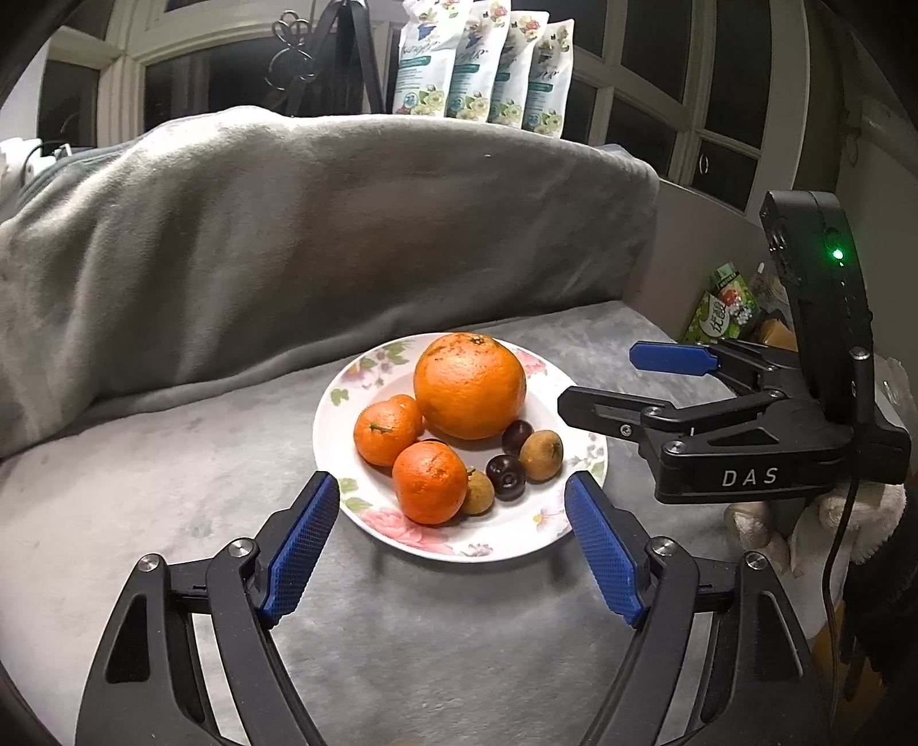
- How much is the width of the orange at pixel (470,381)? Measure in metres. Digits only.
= 0.069
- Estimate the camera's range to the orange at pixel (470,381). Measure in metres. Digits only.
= 0.201
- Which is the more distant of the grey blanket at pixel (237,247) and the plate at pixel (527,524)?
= grey blanket
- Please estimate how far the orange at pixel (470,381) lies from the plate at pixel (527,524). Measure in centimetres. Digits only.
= 8.5
